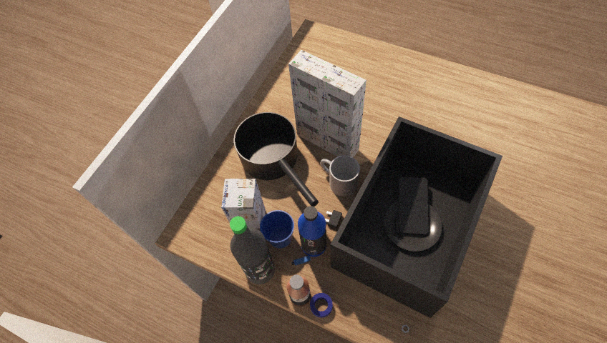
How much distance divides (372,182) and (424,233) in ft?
0.628

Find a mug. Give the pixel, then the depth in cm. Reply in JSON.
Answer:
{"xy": [343, 172], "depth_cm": 119.0}

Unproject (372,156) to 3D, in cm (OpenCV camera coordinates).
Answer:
(19.7, -4.4, 121.5)

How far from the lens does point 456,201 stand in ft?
3.704

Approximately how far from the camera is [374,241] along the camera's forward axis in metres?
1.087

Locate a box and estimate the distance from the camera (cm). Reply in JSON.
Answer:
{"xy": [327, 103], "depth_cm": 103.9}

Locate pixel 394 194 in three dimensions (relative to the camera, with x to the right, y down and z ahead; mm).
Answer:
(245, 61, 1150)

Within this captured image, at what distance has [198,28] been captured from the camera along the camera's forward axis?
2633 mm

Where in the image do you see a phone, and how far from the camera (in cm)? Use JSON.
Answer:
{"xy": [413, 206], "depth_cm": 110.4}

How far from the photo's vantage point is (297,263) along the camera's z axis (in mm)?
1066

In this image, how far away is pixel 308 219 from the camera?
91.3cm

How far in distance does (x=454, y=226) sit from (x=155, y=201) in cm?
80.2

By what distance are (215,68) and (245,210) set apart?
1.529 feet

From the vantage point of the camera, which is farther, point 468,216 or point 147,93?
point 147,93

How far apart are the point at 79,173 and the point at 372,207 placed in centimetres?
167.4

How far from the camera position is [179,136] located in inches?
45.98

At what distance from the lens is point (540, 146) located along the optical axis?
1.200m

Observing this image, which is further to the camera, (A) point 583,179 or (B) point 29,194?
(B) point 29,194

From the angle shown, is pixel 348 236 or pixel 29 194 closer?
pixel 348 236

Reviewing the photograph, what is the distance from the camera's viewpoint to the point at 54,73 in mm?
2511
